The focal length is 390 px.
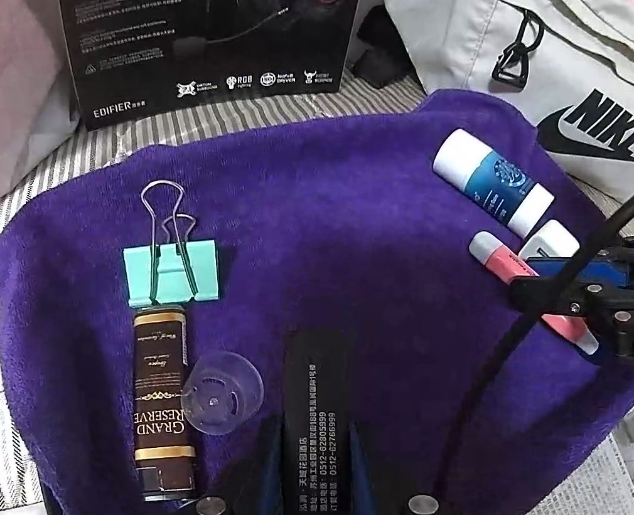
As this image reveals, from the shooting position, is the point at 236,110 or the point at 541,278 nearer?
the point at 541,278

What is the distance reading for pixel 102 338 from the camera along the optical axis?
14.7 cm

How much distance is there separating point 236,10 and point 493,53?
0.608ft

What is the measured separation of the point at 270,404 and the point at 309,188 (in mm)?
124

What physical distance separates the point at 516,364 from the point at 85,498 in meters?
0.19

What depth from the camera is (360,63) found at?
343 millimetres

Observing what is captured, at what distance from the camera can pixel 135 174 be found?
0.17 meters

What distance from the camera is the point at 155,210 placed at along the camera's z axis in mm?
185

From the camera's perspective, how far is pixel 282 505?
0.313 ft

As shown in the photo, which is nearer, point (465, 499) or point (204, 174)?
point (465, 499)

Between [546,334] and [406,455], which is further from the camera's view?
[546,334]

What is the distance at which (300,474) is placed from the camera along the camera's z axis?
0.10 meters

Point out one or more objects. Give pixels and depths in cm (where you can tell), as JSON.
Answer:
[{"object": "clear cap", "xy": [223, 391]}, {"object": "black stick box", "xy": [317, 399], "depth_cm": 11.5}, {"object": "brown Grand Reserve tube", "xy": [163, 399], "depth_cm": 12.7}, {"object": "purple towel", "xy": [320, 201], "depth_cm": 21.5}, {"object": "mint binder clip", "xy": [169, 276], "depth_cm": 15.9}, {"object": "black headset box", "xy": [214, 5]}]

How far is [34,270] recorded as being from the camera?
5.32 inches

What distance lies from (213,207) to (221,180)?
15 millimetres

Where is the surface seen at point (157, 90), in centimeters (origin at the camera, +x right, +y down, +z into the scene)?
(-11.5, -13.0, 25.2)

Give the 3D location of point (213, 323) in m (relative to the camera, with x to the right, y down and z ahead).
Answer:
(-0.044, 0.028, 0.160)

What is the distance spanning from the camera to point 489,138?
25.8 centimetres
